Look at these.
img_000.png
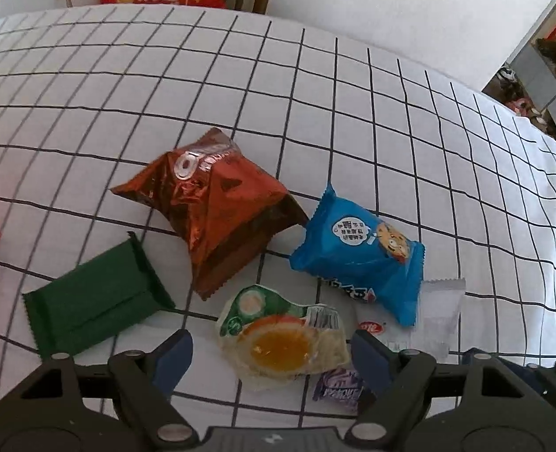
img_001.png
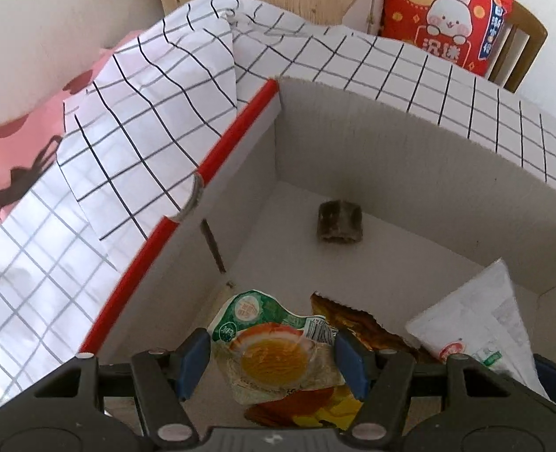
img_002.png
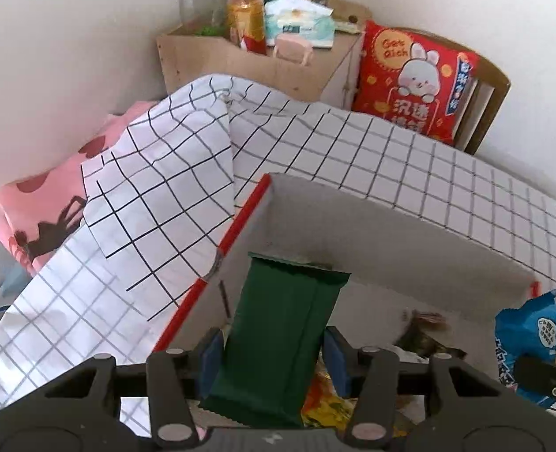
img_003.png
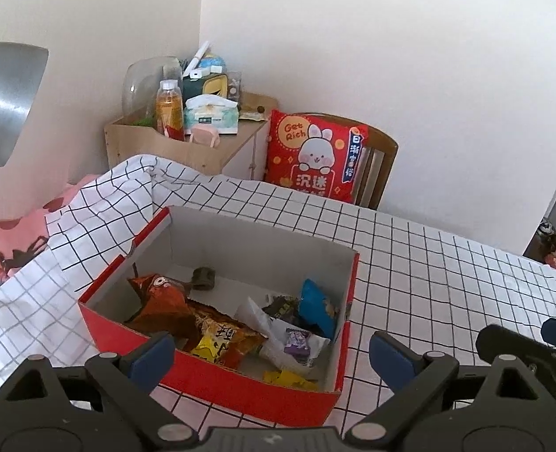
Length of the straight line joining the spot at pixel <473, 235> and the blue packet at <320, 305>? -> Roughly 1.243 m.
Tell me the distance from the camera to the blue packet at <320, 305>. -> Roughly 0.407 m.
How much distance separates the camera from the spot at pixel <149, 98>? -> Roughly 0.766 m.
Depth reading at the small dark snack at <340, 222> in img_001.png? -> Roughly 0.243 m.
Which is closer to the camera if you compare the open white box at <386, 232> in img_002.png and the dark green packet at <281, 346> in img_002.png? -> The dark green packet.
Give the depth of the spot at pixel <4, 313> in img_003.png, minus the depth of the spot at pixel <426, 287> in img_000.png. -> 0.144 m.
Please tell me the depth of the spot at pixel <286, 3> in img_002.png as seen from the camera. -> Roughly 0.618 m.
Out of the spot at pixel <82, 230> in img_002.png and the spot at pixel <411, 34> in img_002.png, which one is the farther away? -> The spot at pixel <411, 34> in img_002.png.
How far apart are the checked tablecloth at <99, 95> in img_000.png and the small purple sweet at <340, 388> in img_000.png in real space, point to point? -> Roughly 0.288 m.
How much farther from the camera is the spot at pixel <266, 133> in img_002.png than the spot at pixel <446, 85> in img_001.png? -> 0.120 m.
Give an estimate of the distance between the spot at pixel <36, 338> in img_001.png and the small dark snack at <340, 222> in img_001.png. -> Roughly 0.270 m.
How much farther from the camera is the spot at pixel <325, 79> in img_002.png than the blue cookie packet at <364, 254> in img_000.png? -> 0.403 m.
